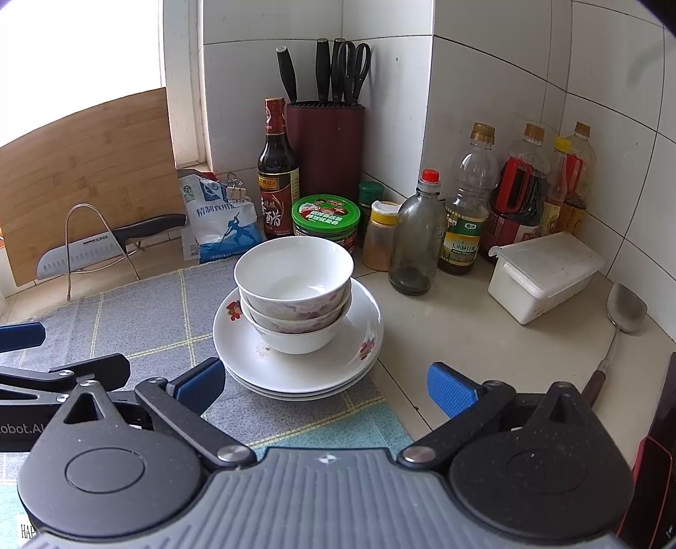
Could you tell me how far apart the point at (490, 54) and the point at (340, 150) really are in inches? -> Somewhere around 12.0 inches.
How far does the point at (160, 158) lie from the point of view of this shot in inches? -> Estimated at 17.2 inches.
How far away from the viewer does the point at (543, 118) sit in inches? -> 17.8 inches, roughly.
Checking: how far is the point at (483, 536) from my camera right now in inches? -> About 1.2 inches.
